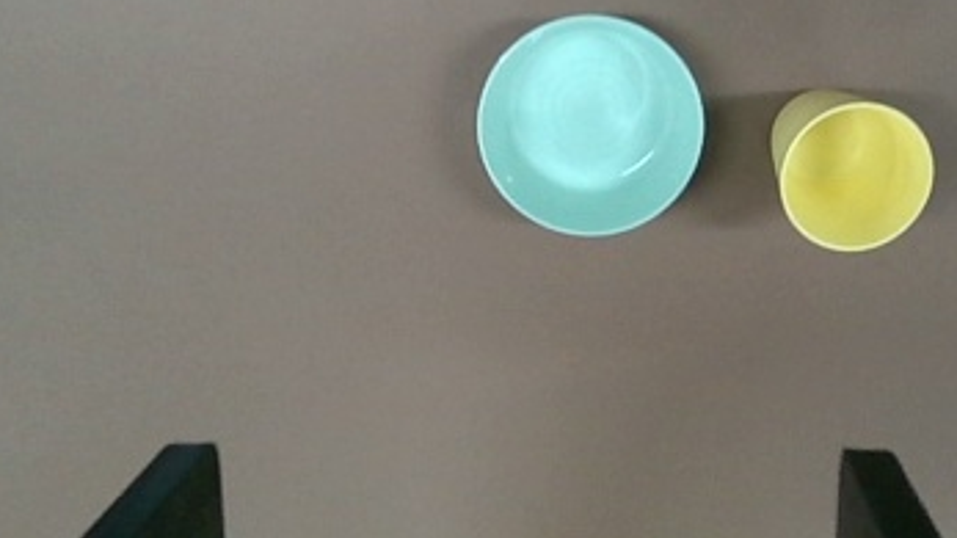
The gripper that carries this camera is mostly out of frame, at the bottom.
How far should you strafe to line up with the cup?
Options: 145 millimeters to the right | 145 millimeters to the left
145 millimeters to the right
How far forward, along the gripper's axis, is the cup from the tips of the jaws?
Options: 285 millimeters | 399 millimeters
399 millimeters
